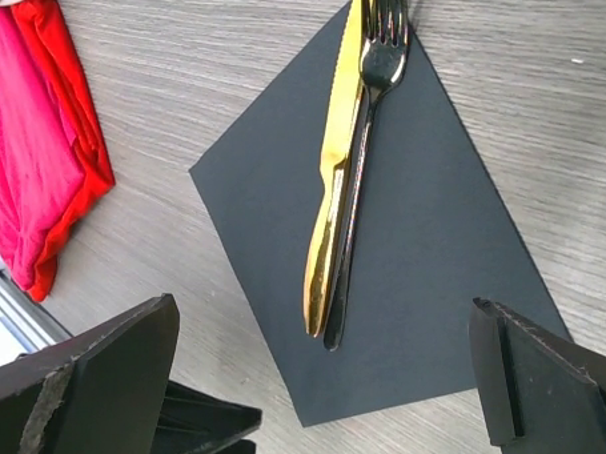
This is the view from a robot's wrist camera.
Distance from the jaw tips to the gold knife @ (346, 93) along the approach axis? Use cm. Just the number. 14.6
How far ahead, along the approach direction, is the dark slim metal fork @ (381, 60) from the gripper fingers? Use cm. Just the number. 14.4
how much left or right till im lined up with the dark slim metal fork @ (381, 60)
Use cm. 2.5 right
